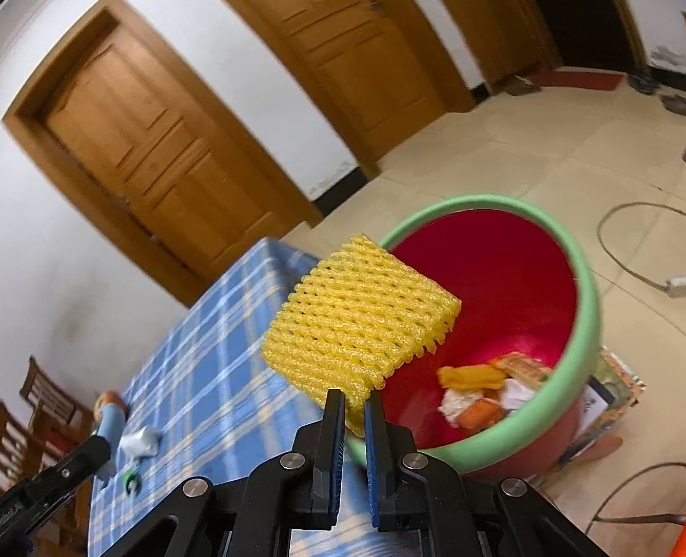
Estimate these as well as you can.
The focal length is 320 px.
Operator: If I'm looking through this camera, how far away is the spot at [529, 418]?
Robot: 0.128 m
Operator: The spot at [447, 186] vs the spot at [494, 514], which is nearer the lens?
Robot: the spot at [494, 514]
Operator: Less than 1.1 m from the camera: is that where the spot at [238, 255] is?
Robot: no
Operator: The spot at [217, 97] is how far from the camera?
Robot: 1.368 m
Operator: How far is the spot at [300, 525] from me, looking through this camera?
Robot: 0.061 m
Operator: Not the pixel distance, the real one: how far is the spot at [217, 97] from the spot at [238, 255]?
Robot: 1.045 m
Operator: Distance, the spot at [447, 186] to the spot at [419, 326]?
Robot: 1.378 m
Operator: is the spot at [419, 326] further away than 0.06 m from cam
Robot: yes
